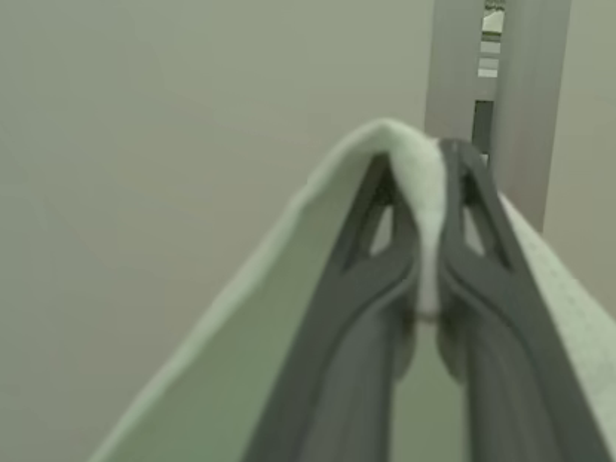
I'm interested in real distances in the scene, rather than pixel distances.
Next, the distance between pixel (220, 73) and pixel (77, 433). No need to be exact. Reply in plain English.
I get 0.22 metres.
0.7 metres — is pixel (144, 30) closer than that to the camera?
yes
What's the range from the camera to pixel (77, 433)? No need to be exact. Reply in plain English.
0.44 metres from the camera.
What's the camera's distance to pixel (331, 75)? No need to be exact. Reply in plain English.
Its depth is about 0.41 metres.
